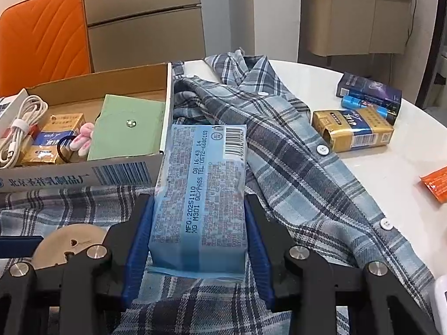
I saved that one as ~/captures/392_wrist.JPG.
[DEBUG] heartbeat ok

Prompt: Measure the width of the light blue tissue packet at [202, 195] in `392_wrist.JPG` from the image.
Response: I'd estimate 1.5 inches.

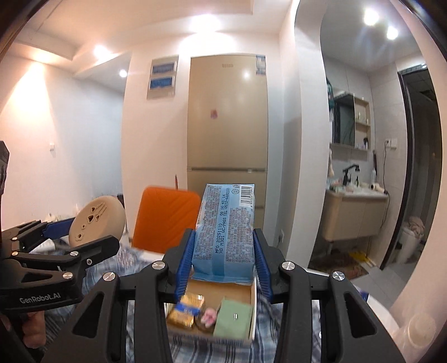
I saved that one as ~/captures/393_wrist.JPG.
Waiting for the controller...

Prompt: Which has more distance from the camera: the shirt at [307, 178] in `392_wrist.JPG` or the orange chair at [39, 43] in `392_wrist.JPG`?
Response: Probably the orange chair.

